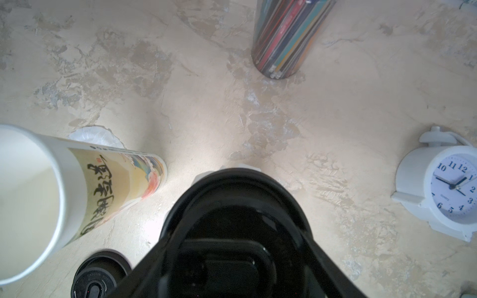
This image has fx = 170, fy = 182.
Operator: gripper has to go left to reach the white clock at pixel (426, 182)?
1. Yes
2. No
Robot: 2.
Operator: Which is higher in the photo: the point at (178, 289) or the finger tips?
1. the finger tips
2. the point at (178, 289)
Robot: 1.
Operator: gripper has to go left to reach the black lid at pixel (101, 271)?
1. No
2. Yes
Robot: 2.
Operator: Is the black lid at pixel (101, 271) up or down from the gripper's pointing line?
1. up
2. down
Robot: 2.
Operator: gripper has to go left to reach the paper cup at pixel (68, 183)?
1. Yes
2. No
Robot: 1.
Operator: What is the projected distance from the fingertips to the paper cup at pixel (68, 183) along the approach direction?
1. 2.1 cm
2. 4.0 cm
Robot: 1.
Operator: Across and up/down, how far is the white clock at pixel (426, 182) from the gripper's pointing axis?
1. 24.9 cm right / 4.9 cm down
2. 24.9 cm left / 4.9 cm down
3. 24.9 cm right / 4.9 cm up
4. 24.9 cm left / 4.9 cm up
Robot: 1.
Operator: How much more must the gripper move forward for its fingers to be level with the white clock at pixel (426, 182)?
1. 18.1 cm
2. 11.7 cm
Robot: 2.
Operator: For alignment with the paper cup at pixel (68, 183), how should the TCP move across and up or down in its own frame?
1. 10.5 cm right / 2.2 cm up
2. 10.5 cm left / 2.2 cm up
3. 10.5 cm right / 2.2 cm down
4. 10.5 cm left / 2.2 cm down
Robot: 2.
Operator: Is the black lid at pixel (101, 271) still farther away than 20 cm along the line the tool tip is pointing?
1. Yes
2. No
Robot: 2.
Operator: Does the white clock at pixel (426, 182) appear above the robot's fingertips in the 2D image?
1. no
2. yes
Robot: 2.
